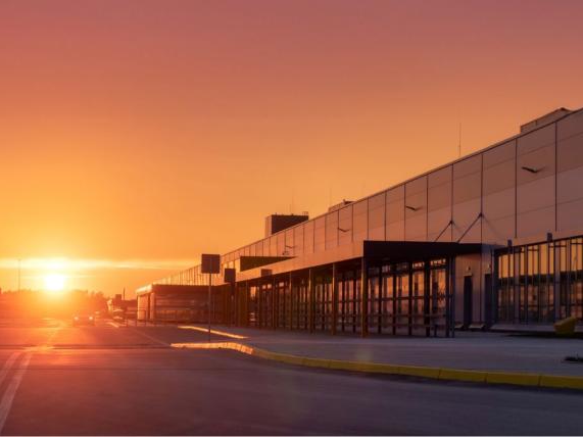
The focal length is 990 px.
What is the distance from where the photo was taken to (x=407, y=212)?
60.4 metres

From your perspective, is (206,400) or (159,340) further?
(159,340)

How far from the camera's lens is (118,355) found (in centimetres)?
2475

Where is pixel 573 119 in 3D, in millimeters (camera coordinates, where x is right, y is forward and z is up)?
(11910, 41404, 4166)

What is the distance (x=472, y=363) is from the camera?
62.0 ft

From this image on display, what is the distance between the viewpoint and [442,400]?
13.1 meters

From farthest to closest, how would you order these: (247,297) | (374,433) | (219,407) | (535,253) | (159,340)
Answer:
1. (247,297)
2. (535,253)
3. (159,340)
4. (219,407)
5. (374,433)

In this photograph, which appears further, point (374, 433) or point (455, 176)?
point (455, 176)

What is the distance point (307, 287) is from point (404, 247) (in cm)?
2611

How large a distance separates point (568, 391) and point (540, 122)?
36.4m

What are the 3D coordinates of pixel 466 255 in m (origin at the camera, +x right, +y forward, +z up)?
(9.11, 51.32, -1.95)

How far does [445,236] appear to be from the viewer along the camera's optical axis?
53841 mm

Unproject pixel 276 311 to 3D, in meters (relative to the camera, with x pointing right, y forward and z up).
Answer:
(-1.06, 68.57, -6.48)

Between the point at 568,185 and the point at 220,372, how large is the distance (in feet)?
87.1

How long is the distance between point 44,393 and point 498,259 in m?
36.5

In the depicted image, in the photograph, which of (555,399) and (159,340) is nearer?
(555,399)

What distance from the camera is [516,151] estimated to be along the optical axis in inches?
1825

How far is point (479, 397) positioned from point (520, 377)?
2.44 metres

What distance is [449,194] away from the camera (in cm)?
5349

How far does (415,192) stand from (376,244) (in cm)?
2029

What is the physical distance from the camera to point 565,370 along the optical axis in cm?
1696

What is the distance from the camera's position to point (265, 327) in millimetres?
68160

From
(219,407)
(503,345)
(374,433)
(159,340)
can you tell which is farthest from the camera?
(159,340)
